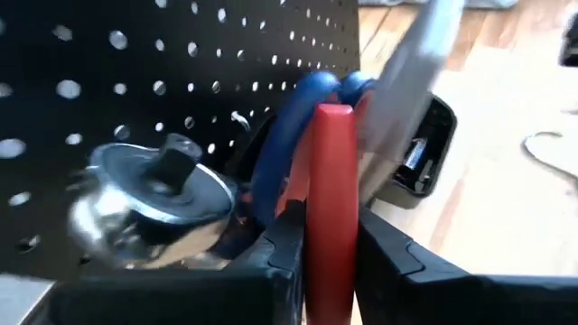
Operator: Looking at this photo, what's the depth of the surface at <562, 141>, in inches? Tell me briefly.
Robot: The surface at <562, 141> appears at a camera distance of 11.5 inches.
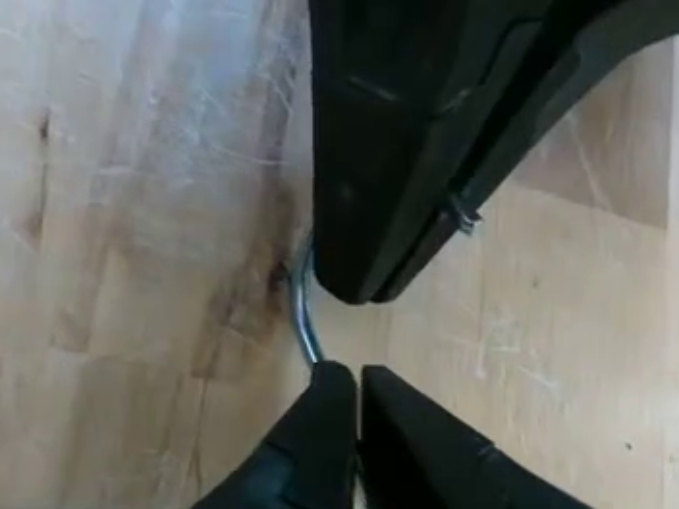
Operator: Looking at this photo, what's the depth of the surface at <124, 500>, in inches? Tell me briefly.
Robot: The surface at <124, 500> appears at a camera distance of 4.1 inches.
